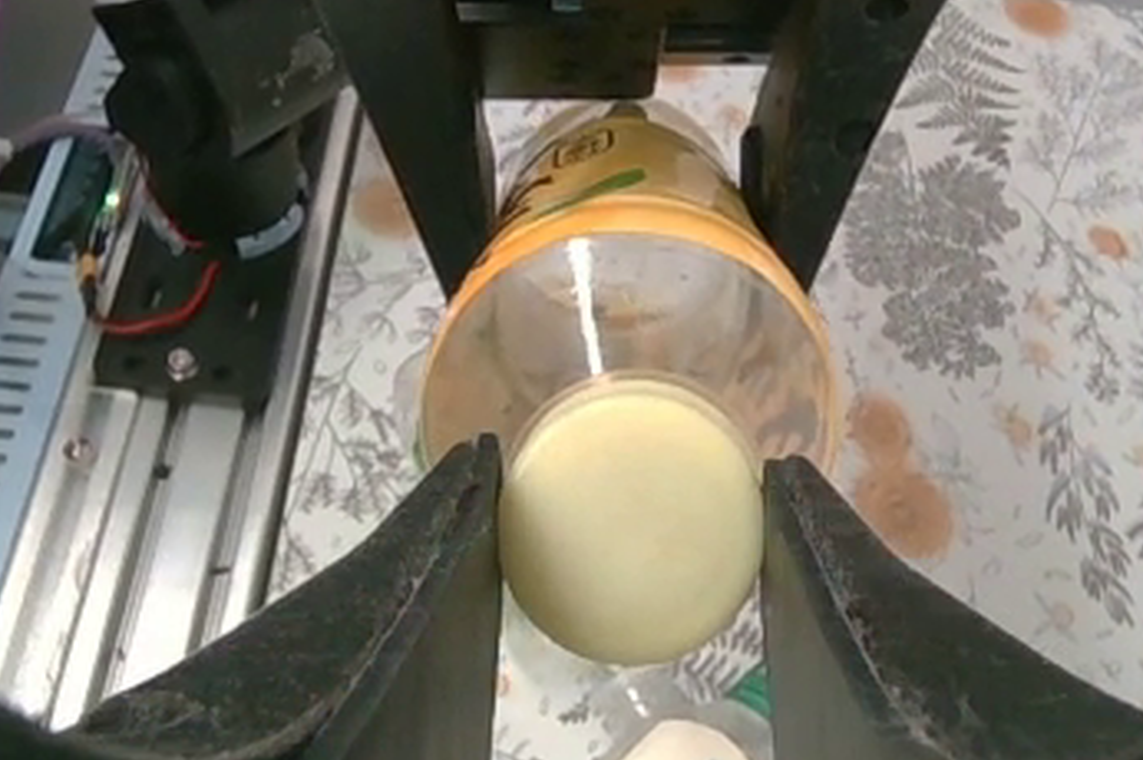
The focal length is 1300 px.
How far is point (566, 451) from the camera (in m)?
0.14
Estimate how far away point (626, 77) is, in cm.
26.1
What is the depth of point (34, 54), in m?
0.62
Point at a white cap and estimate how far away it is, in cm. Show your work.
Position in the image: (632, 484)
Edge pixels: (630, 378), (630, 662)
Size in the image = 662 - 378 = 284 px
Physical size ≈ 3.2 cm
Depth = focal length · physical size / size in the image = 1300 · 3.2 / 284 = 14.6 cm
